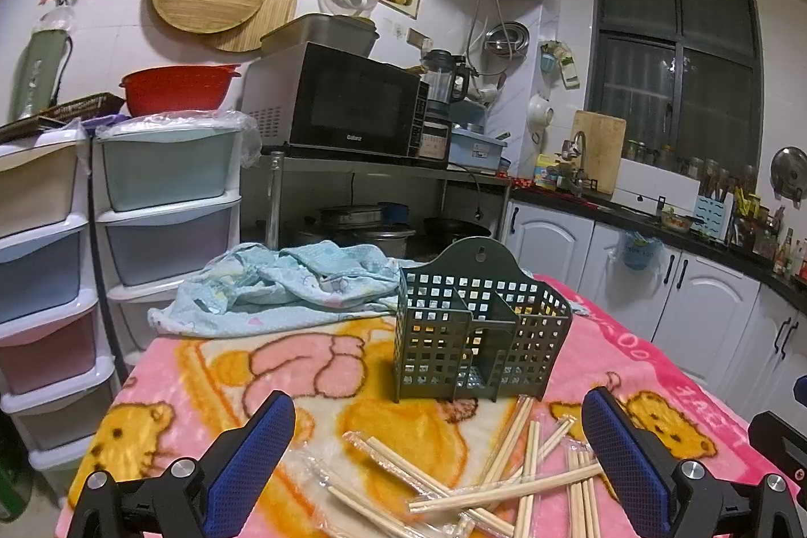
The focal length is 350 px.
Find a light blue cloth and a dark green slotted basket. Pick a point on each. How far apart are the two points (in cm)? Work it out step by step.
Light blue cloth: at (254, 289), depth ≈ 44.6 cm
Dark green slotted basket: at (479, 330), depth ≈ 35.2 cm
Gap across the image ≈ 29.8 cm
Depth gap = 44.6 − 35.2 = 9.4 cm
Straight-line distance = √(gap across the image² + depth gap²) = √(29.8² + 9.4²) = 31.2 cm
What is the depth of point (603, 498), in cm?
25.0
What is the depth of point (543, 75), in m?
1.68
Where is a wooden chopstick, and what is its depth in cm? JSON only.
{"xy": [495, 492], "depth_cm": 23.4}
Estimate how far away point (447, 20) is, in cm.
131.4
